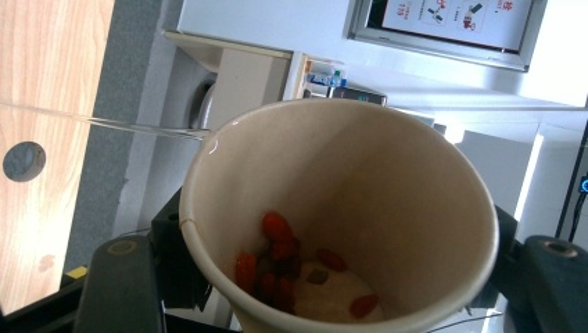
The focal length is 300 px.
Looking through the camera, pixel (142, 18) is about 1338mm away.
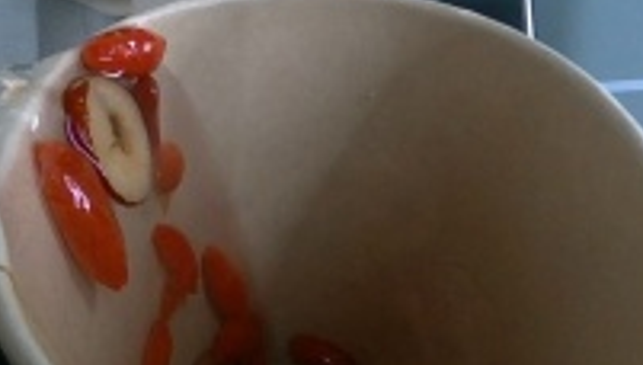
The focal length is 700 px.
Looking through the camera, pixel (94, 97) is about 88mm away.
